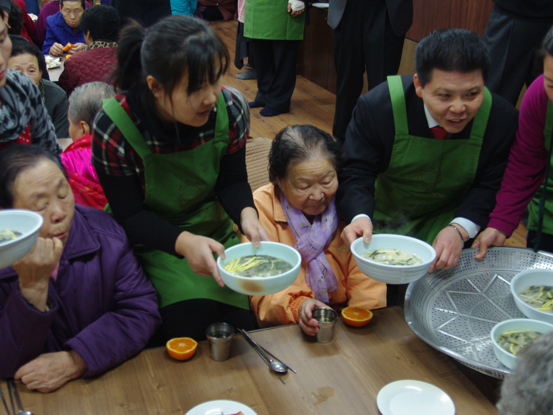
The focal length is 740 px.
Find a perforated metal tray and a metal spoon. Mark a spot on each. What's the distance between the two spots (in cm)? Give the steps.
Perforated metal tray: at (492, 302), depth ≈ 159.5 cm
Metal spoon: at (266, 358), depth ≈ 142.4 cm
Difference across the image ≈ 48.8 cm
Depth difference = 159.5 - 142.4 = 17.1 cm
Distance = sqrt(difference across the image^2 + depth difference^2) = sqrt(48.8^2 + 17.1^2) = 51.7 cm
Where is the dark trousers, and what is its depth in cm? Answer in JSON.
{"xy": [362, 54], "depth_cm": 343.5}
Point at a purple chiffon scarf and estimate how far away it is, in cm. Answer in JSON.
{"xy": [314, 245], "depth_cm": 190.1}
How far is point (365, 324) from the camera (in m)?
1.525
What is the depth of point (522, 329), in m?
1.404
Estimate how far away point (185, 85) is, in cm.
152.2
